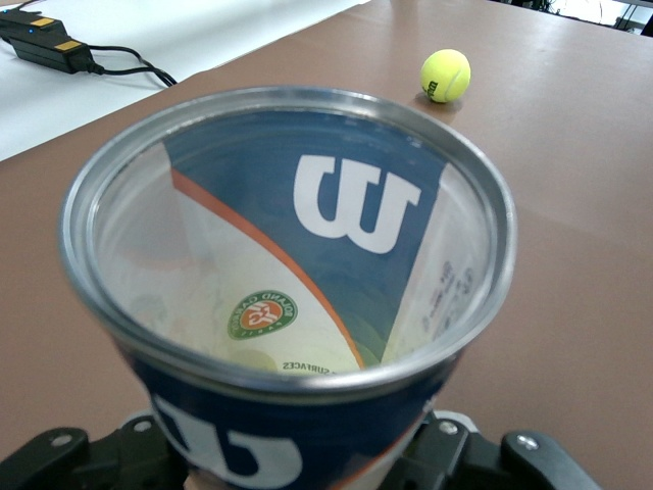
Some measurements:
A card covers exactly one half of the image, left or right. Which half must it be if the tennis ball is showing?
left
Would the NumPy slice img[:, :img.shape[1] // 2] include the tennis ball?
no
